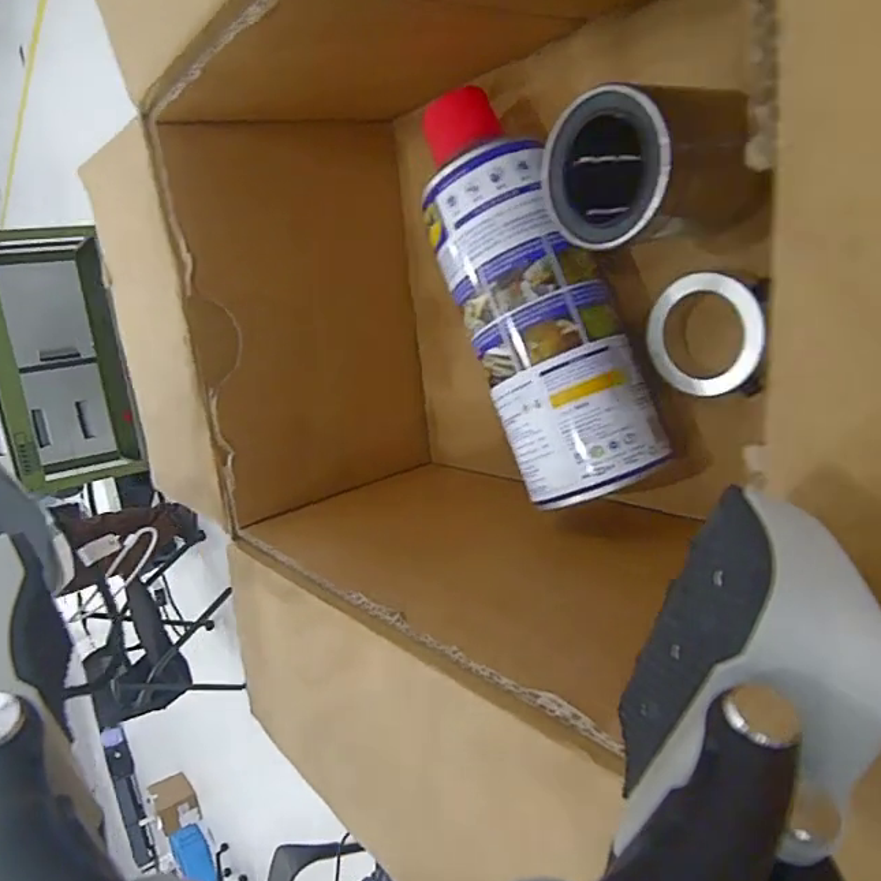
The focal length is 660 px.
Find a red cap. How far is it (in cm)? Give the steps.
Location: (463, 124)
Edges: (426, 139), (491, 106)
Span in the image = √((491 − 426)² + (139 − 106)²) = 73 px
Physical span ≈ 3.0 cm
Distance from the camera = focal length × physical span / span in the image = 660 × 3.0 / 73 = 27.1 cm
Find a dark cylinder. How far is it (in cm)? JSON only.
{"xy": [605, 167], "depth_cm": 21.9}
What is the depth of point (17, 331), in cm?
159.5
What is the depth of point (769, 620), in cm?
7.6
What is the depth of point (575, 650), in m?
0.229
